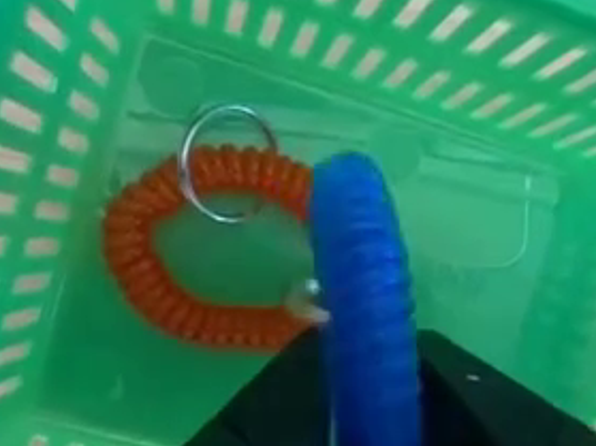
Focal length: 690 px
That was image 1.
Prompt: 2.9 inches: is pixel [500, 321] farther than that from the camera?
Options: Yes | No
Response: Yes

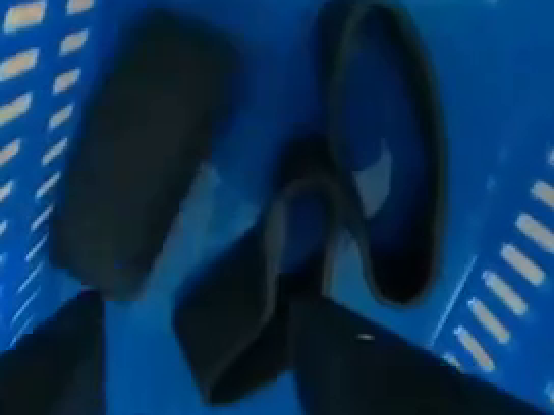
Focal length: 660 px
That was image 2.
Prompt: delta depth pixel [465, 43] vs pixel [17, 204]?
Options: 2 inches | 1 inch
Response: 1 inch

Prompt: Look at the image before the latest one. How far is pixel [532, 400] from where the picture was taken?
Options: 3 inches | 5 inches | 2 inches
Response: 3 inches

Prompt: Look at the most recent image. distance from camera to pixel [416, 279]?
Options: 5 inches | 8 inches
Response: 5 inches

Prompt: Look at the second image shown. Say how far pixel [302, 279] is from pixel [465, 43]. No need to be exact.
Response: 2 inches.

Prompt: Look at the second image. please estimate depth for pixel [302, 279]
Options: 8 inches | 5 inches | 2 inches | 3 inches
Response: 5 inches

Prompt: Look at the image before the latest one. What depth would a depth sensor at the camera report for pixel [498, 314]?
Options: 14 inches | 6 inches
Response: 6 inches

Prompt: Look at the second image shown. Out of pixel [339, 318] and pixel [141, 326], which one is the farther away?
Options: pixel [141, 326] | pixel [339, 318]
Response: pixel [141, 326]

